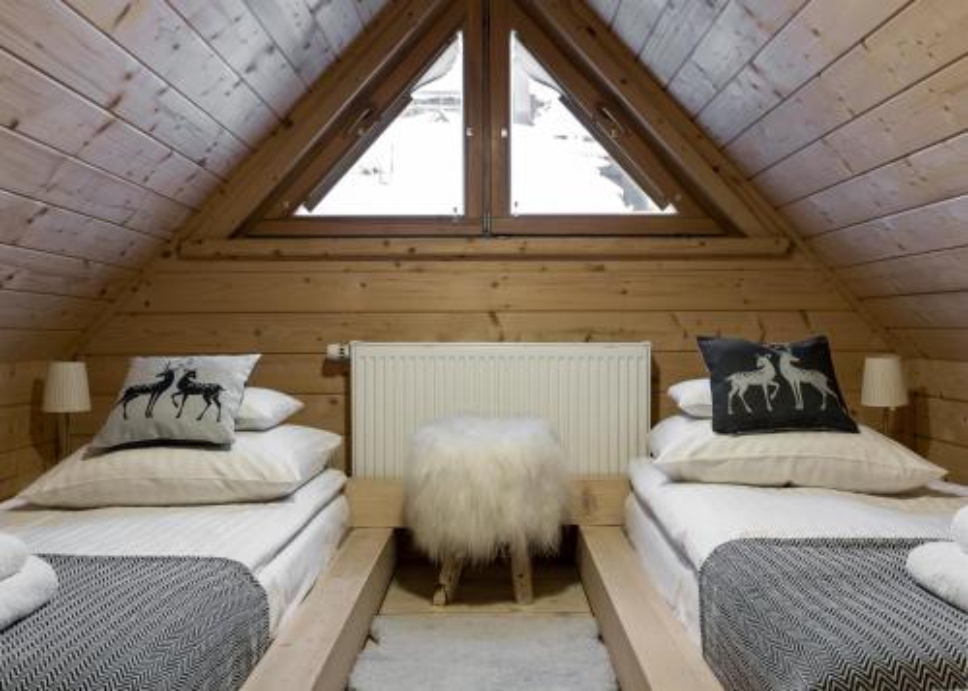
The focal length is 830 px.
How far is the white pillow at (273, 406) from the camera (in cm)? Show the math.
Edge pixels: (239, 408), (302, 408)
Physical span: about 21.1 cm
Span in the image = 302 - 239 = 63 px
Depth = focal length * physical span / span in the image = 830 * 21.1 / 63 = 278.0 cm
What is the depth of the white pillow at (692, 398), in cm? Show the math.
Edge pixels: (667, 395), (712, 395)
Physical span: about 15.0 cm
Span in the image = 712 - 667 = 45 px
Depth = focal length * physical span / span in the image = 830 * 15.0 / 45 = 276.7 cm
